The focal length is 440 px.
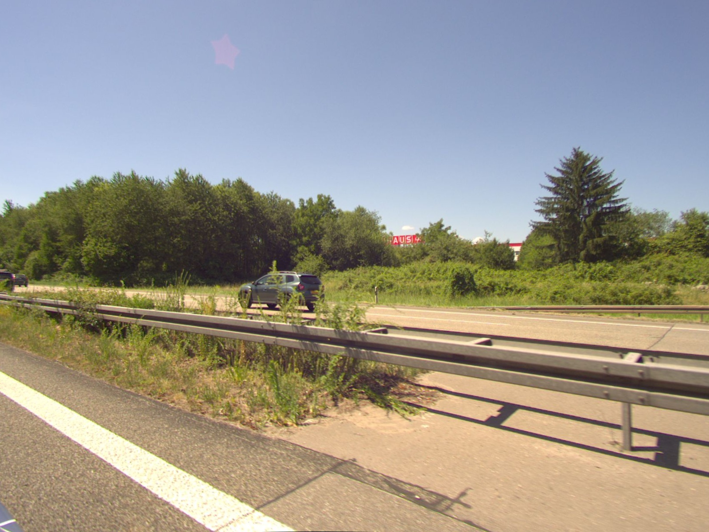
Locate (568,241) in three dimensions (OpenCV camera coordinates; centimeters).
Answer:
(2547, -283, 5504)

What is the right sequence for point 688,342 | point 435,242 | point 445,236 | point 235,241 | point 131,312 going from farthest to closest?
point 235,241 > point 435,242 > point 445,236 > point 688,342 > point 131,312

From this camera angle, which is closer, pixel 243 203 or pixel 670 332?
pixel 670 332

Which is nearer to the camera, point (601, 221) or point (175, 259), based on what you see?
point (601, 221)

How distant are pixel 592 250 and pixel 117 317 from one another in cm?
5305

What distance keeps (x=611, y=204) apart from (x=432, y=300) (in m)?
33.2

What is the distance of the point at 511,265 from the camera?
211ft

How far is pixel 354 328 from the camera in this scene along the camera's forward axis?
12.2 metres

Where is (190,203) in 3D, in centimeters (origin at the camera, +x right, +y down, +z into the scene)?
(-2663, -982, 6986)

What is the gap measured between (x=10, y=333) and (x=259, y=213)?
70.1 meters

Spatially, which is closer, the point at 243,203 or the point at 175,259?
the point at 175,259

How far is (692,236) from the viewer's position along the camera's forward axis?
5234 centimetres

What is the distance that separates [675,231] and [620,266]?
10850mm

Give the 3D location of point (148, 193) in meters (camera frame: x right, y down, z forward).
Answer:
(-31.03, -10.59, 64.42)

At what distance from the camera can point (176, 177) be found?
233ft

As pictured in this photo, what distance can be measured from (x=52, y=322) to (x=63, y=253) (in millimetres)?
75327

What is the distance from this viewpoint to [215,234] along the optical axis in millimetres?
69109

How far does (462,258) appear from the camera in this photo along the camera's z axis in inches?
2384

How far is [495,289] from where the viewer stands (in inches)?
1478

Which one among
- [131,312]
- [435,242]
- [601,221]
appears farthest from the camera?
[435,242]

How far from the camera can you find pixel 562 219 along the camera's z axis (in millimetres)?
51742

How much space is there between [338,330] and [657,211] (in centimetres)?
5790

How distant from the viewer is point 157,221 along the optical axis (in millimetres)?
67513
